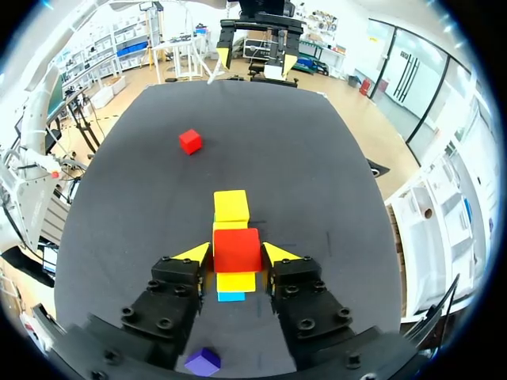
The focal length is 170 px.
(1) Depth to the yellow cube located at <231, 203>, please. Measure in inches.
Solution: 6.0 in.
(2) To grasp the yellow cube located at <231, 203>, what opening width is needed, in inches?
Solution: 1.2 in.
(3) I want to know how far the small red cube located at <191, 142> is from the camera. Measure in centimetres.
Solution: 28.3 cm.
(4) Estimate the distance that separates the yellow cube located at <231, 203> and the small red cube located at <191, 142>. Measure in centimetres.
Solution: 18.0 cm.
